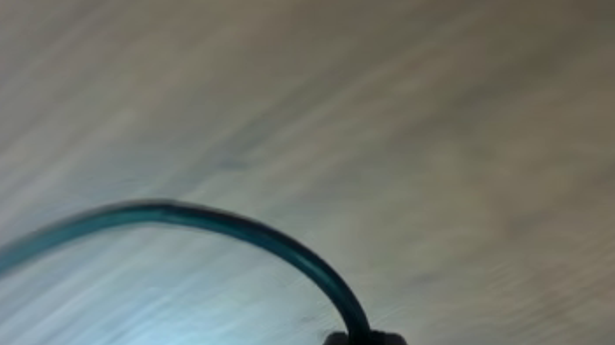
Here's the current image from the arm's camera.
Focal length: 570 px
### What depth does the camera see the point at <414, 195> at, in millimeters? Leave out the unit.
252

### Please report the distance between the lens and the point at <233, 221>. I need it in millimeters. Leave out the unit.
291

### Check which of the point at <493, 116> and the point at <295, 111> is farther from the camera.
point at <295, 111>

### I'd like the distance from the camera to the point at <531, 296>. I need it in millimeters. Leave out the unit.
226

### Does the gap between the lens and the point at <332, 191> exceed 340 mm? True or false?
false

### what is distance of the point at <459, 133> to the camera
I need it in millimeters. Leave out the unit.
246

